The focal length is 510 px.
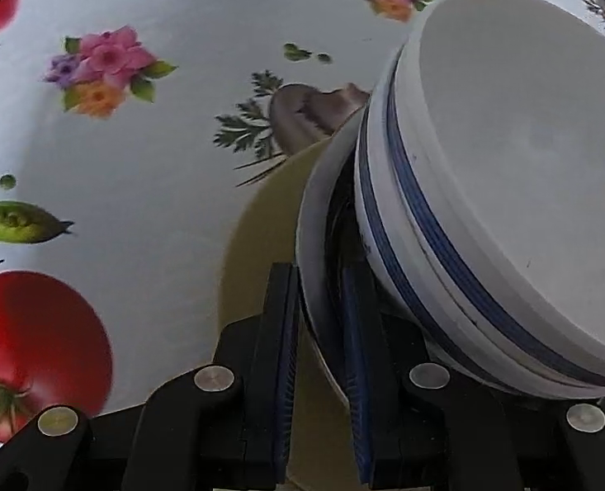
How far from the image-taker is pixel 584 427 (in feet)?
0.22

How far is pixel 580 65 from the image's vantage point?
13.2 centimetres

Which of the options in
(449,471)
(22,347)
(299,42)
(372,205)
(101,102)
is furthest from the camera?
(299,42)

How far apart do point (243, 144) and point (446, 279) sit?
0.480 ft

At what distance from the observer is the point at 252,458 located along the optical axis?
73mm

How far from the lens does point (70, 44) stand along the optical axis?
214mm

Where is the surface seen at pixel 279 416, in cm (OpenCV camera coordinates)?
(-0.4, 2.8, 8.0)

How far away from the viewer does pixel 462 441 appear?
0.07 m

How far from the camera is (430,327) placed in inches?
4.00

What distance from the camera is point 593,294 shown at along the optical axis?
94mm

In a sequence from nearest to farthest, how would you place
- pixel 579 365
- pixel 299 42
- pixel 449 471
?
pixel 449 471, pixel 579 365, pixel 299 42

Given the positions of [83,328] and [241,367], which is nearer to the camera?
[241,367]

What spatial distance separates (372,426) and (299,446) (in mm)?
82

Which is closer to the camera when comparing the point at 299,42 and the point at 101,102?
the point at 101,102

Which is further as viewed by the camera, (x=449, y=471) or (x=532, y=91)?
(x=532, y=91)

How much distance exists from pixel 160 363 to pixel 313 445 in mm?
62

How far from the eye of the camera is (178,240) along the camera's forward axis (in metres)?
0.20

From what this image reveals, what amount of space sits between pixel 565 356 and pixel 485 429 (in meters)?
0.03

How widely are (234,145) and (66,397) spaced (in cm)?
12.6

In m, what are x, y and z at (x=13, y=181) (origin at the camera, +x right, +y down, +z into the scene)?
(-0.119, -0.021, 0.184)

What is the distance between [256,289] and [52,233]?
87 mm

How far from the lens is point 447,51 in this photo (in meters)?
0.11

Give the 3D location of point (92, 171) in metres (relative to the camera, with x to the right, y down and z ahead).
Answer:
(-0.087, -0.028, 0.195)
